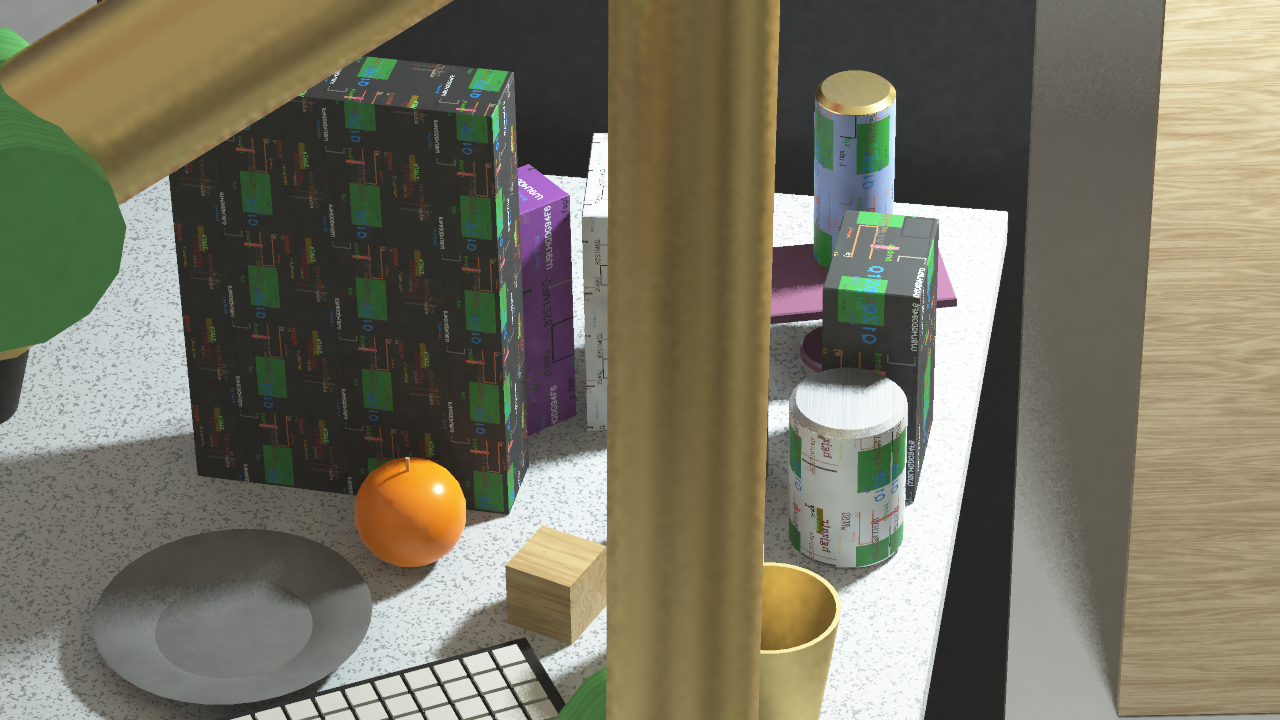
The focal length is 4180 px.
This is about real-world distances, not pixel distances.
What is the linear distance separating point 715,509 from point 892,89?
692mm

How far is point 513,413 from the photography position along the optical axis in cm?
267.5

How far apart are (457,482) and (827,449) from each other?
9.45 inches

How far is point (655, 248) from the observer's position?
201.7cm

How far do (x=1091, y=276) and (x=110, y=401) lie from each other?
163.0 centimetres

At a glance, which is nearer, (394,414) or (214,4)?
(214,4)

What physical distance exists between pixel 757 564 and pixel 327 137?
533 mm

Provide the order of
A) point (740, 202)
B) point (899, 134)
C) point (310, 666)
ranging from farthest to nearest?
1. point (899, 134)
2. point (310, 666)
3. point (740, 202)

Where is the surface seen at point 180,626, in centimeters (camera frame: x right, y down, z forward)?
(-28.6, 16.6, 260.4)

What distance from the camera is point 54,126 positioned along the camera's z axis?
1855mm

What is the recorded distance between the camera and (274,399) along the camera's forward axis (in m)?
2.69

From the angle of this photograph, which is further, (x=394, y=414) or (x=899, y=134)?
(x=899, y=134)

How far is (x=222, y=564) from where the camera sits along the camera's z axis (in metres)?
2.65

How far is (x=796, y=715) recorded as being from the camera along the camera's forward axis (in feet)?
8.16

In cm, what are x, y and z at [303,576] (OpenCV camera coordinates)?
(-21.2, 13.6, 263.5)

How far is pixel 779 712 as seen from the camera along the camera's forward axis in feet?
8.14

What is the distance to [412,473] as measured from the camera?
2.63 meters
